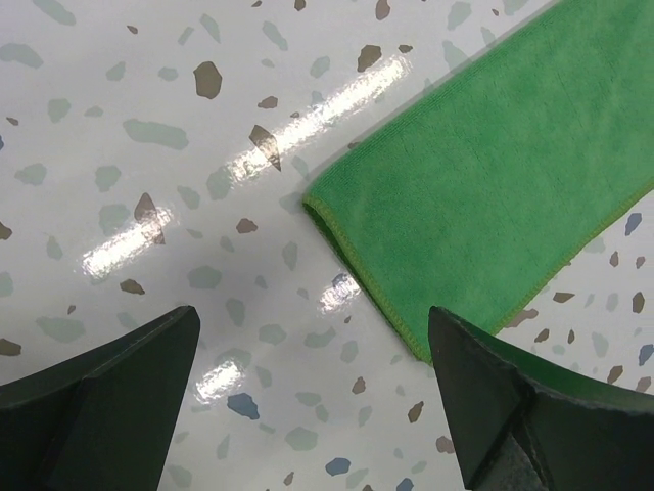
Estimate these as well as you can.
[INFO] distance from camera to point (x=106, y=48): 19.6 centimeters.
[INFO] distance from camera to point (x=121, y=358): 9.4 centimeters.
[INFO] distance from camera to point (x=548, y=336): 27.9 centimeters.
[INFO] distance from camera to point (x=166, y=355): 11.9 centimeters.
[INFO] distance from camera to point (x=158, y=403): 11.3 centimeters.
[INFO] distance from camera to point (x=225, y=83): 21.1 centimeters.
